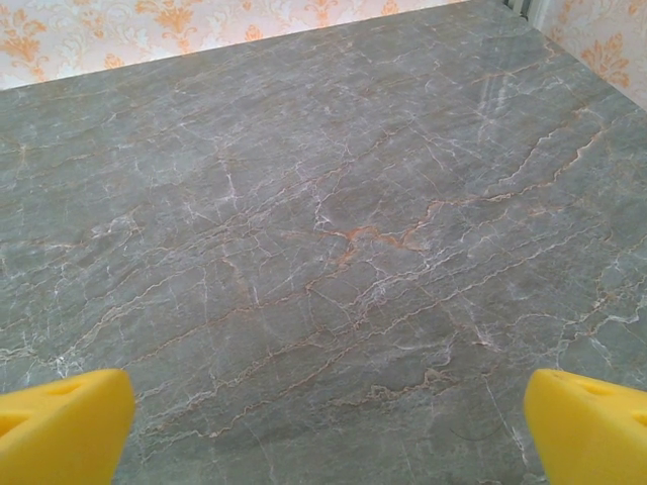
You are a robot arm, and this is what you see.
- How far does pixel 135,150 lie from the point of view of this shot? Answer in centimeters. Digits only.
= 28.1
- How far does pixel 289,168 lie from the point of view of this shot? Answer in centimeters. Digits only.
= 25.2
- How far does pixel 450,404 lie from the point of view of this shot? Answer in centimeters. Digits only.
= 15.3
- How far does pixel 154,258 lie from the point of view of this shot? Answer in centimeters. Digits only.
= 21.5
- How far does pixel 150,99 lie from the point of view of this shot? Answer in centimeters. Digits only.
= 32.5
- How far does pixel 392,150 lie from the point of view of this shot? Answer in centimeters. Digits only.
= 25.3
